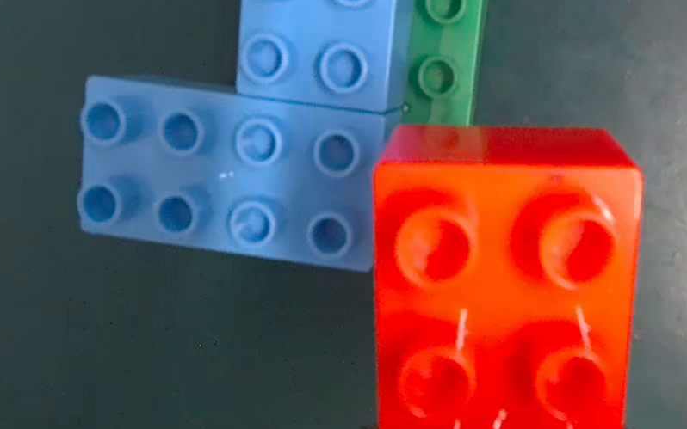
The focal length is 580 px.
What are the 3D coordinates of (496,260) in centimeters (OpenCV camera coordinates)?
(1.9, 0.5, 7.1)

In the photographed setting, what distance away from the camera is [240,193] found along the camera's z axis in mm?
131

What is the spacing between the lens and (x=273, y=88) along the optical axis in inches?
4.91

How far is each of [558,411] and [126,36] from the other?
0.148m

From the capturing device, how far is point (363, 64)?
0.373 feet

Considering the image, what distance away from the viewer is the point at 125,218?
137mm

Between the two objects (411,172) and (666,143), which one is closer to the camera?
(411,172)

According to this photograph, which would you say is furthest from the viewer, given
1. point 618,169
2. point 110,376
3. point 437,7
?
point 110,376

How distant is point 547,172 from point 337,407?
0.126 m

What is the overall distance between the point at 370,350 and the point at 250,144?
0.072 metres

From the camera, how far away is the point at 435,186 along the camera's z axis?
0.070 metres

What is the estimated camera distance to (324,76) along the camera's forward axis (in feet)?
0.384

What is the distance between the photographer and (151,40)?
171 millimetres

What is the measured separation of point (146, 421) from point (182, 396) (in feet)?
0.043

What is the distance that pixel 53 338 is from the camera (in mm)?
198

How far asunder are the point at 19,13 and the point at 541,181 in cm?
16.4

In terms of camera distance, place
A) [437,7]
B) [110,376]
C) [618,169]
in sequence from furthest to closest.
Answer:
[110,376] > [437,7] > [618,169]

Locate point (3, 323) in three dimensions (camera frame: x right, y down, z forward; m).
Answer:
(-0.091, 0.027, 0.201)

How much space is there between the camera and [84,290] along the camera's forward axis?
192 mm

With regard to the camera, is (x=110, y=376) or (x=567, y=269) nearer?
(x=567, y=269)

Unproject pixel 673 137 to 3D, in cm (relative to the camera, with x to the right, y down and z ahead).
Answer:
(8.6, -1.8, 13.5)

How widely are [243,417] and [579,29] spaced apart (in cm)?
13.9
